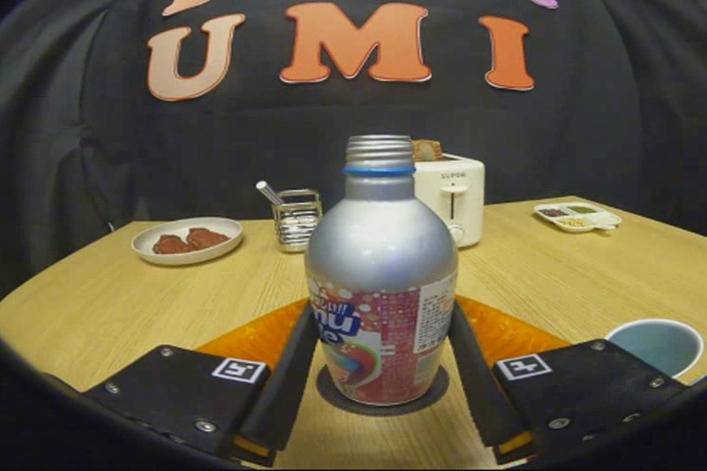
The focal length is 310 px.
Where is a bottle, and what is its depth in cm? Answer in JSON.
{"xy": [383, 248], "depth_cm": 10.2}
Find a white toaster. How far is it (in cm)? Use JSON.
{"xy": [450, 179], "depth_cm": 39.4}
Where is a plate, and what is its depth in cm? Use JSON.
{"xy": [602, 219], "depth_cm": 45.5}
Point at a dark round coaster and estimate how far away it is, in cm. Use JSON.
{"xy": [324, 392], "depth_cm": 16.7}
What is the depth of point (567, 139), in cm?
69.8
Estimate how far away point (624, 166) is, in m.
0.72
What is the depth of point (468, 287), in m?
0.33
